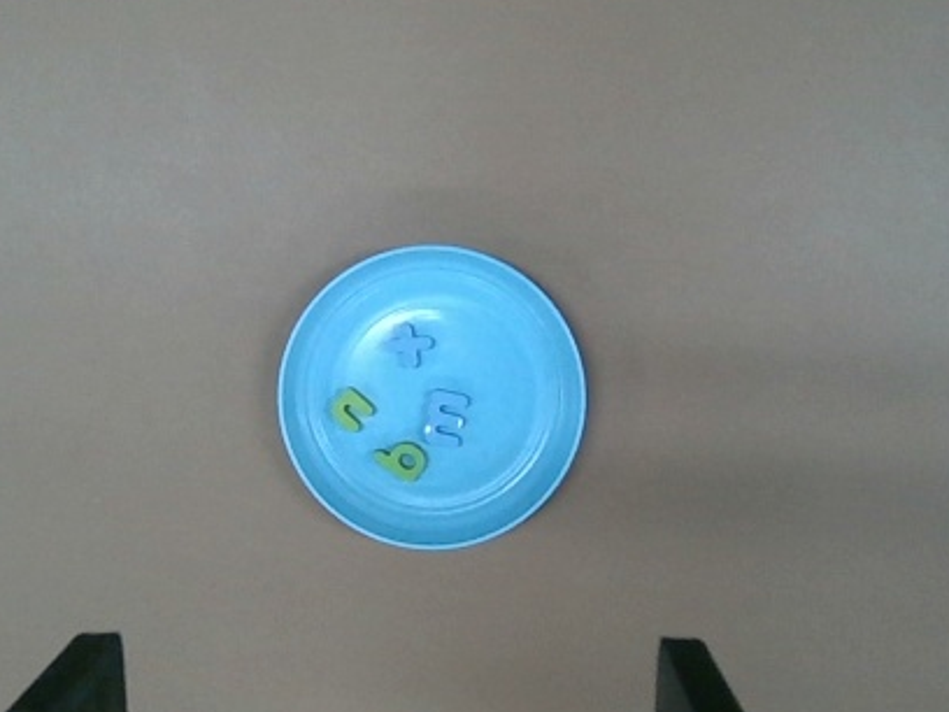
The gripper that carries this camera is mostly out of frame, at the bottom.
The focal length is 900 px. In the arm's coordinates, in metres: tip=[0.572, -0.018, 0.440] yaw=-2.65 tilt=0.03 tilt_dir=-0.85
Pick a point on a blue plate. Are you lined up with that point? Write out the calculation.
Blue plate: pixel (431, 373)
Going straight down, the gripper lands at: (436, 398)
Offset right in the image ≈ -0.003 m
Offset up in the image ≈ 0.018 m
Image right, in the arm's axes = (cos(yaw), sin(yaw)) = (cos(-2.65), sin(-2.65)) = (-0.882, -0.472)
Image up, in the arm's axes = (-sin(yaw), cos(yaw)) = (0.472, -0.882)
Move = offset right × image right + offset up × image up = -0.003 × (-0.882, -0.472) + 0.018 × (0.472, -0.882) = (0.011, -0.014) m
Goal = tip + move = (0.572, -0.018) + (0.011, -0.014) = (0.583, -0.032) m
Length of the move = √(0.011² + (-0.014)²) = 0.018 m
Lined up (within 0.02 m)? 0.018 < 0.02, so yes
